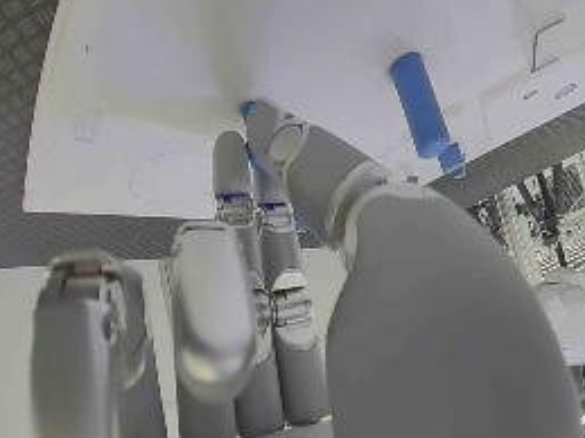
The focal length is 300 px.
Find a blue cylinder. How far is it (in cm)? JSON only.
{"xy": [407, 73], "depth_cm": 13.0}
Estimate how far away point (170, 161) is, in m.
0.162
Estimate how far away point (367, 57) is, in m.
0.138
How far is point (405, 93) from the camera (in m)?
0.130
